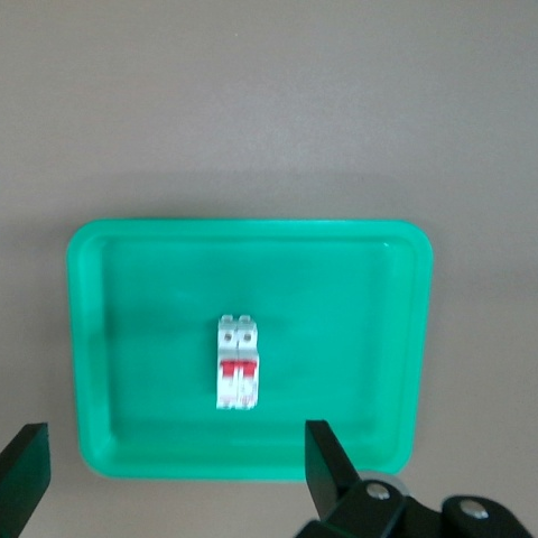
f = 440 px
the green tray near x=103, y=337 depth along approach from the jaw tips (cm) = 27.1
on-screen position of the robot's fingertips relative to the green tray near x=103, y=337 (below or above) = below
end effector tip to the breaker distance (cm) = 21.3
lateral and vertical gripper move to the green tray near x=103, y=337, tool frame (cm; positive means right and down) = (-8.9, 3.9)
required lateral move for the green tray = left
